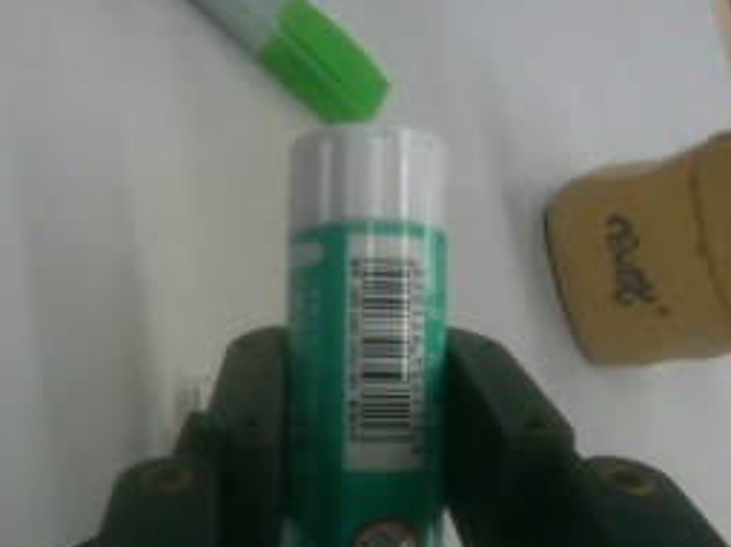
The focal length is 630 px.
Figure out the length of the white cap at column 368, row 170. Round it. roughly 2 centimetres
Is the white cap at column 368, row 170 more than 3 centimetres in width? nope
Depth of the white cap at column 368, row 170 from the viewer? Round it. roughly 8 centimetres
